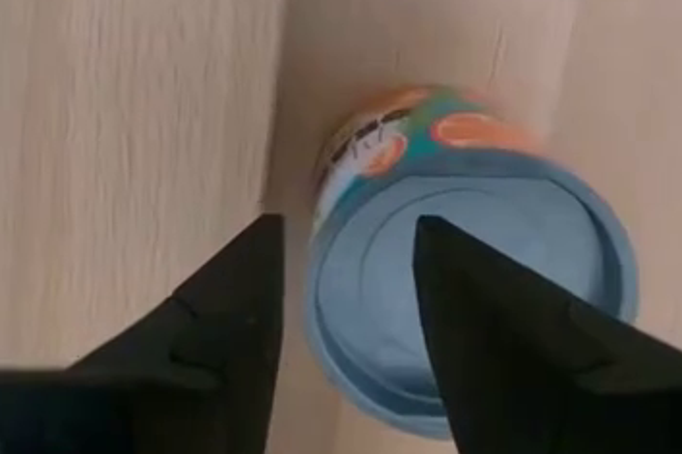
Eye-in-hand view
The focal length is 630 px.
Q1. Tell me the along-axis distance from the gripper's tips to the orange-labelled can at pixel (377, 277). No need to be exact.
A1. approx. 12 mm

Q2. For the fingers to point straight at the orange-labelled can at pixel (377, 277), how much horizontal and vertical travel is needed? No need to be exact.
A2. 6 mm to the right and 12 mm down

